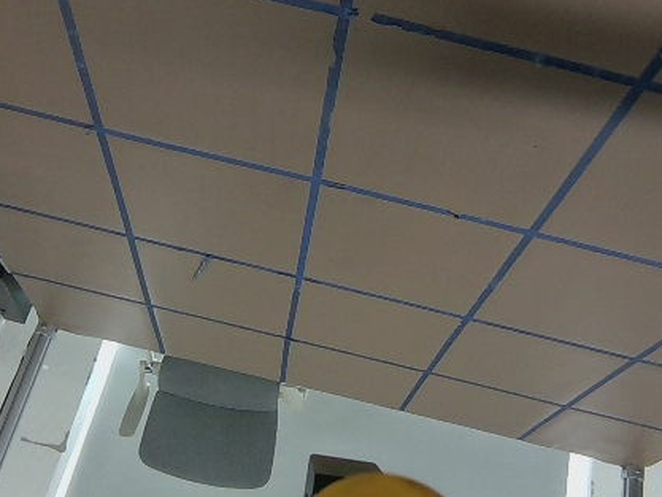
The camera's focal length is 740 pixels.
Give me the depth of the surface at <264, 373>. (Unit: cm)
141.7 cm.
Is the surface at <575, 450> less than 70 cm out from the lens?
No.
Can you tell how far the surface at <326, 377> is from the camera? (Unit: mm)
1365 mm.
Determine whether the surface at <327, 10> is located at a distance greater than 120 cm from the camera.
No.
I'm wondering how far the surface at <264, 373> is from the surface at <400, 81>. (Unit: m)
0.881 m.
